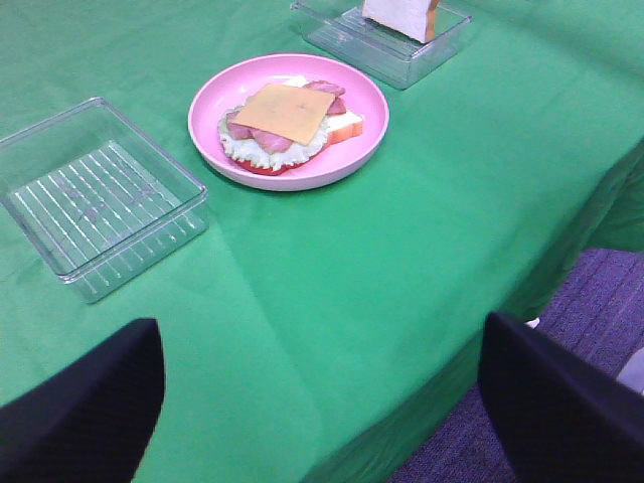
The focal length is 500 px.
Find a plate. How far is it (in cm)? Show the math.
Position in the image: (226, 91)
Edges: (188, 122), (387, 122)
Size in pixels = 387 - 188 = 199 px
True size ≈ 20.7 cm
Depth = focal length · true size / size in pixels = 500 · 20.7 / 199 = 52.0 cm
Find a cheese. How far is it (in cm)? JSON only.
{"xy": [289, 111], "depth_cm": 51.8}
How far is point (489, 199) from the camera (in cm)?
48.6
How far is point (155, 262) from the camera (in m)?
0.435
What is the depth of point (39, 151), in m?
0.497
